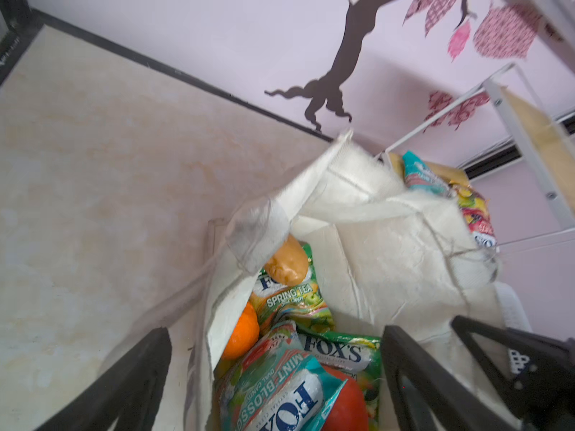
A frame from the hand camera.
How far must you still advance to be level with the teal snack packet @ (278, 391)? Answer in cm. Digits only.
7.1

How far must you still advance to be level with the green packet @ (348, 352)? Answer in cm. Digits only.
13.6

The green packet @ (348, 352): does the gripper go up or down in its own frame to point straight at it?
down

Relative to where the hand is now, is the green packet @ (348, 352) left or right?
right

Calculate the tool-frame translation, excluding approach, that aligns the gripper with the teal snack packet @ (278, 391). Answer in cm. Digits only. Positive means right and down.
0.7, 16.4

